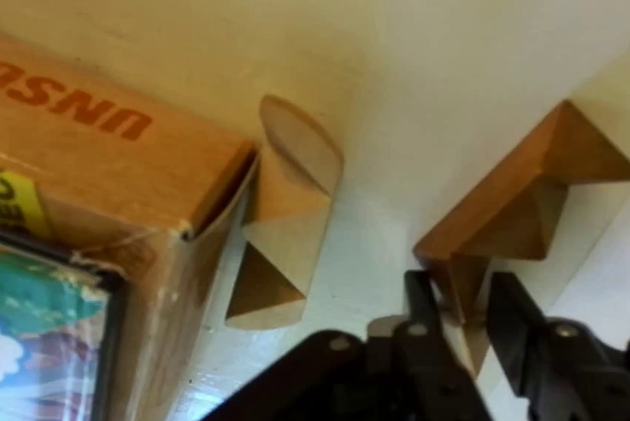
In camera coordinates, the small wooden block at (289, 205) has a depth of six inches.
